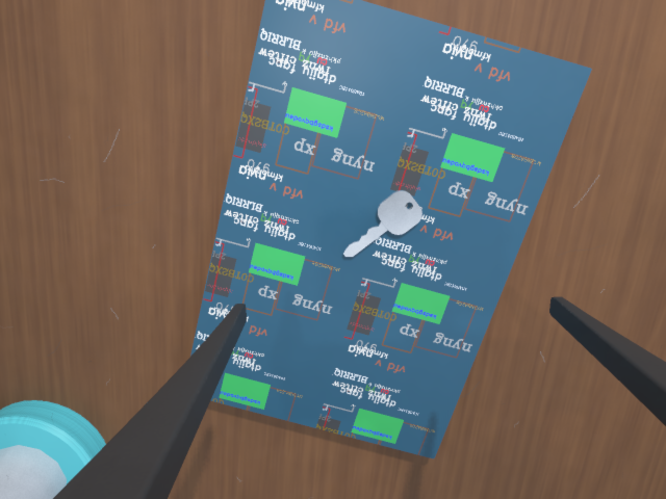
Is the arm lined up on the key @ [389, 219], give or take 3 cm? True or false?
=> true
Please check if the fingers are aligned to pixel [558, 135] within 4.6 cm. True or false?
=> false
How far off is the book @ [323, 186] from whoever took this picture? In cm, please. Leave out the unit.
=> 24.0
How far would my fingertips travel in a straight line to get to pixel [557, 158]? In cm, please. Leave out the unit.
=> 14.8
